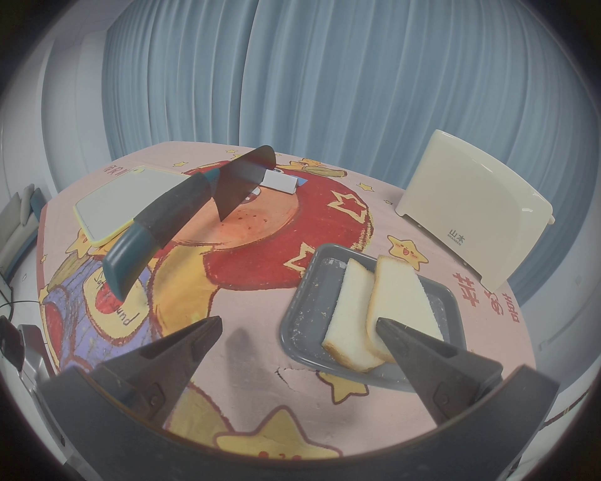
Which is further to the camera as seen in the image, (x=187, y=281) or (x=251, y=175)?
(x=251, y=175)

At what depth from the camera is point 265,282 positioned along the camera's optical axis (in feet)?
0.42

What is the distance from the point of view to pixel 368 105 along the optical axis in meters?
0.62

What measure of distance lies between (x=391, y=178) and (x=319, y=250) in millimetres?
906

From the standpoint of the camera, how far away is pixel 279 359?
8.8cm

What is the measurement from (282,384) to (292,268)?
0.299ft

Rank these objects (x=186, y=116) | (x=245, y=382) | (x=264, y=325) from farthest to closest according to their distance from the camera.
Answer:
(x=186, y=116) → (x=264, y=325) → (x=245, y=382)

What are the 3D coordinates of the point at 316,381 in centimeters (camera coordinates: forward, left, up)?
(8.0, -1.0, -8.6)

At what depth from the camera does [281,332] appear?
99 mm

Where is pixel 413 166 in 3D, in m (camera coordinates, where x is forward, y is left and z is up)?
(0.724, -0.612, 0.402)

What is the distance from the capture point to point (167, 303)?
9.8 cm

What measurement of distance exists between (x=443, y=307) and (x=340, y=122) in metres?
0.91

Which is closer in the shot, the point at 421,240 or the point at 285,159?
the point at 421,240

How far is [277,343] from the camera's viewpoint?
95 mm

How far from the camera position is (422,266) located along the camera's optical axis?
6.81 inches

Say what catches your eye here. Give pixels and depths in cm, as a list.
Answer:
- grey tray (306,313): 11.0 cm

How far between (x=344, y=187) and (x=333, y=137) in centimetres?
66.1

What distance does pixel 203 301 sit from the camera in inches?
4.21
